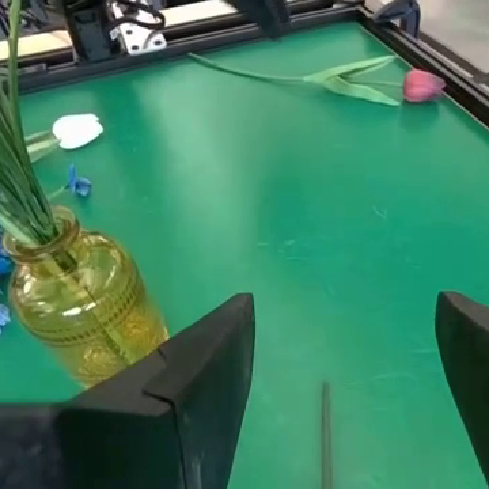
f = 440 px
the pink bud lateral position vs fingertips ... Right by 12.6cm
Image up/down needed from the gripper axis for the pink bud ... Up
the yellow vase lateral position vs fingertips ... Left by 11.7cm
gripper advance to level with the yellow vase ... 9.7cm
